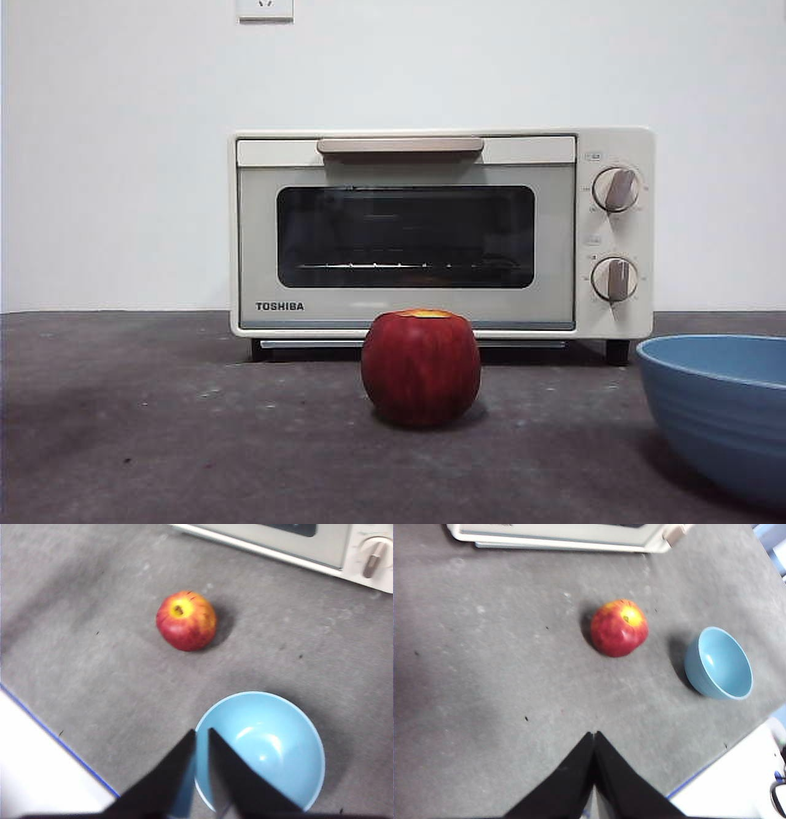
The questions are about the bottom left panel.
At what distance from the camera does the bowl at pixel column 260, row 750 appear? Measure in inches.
11.9 in.

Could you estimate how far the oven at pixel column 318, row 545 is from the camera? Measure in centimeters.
31.3 cm.

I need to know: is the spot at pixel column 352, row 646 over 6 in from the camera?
Yes.

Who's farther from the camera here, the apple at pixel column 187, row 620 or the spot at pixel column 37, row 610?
The spot at pixel column 37, row 610.

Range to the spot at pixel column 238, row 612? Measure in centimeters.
Maybe 38.0 cm.

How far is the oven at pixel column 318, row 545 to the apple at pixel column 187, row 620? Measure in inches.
Looks like 6.7 in.

